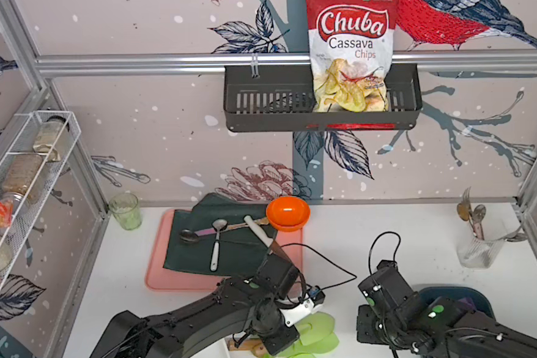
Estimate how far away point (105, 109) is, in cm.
106.8
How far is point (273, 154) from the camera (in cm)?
116.9
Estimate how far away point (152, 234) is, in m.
1.170
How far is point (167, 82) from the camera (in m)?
1.025
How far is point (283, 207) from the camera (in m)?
1.157
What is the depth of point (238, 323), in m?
0.636
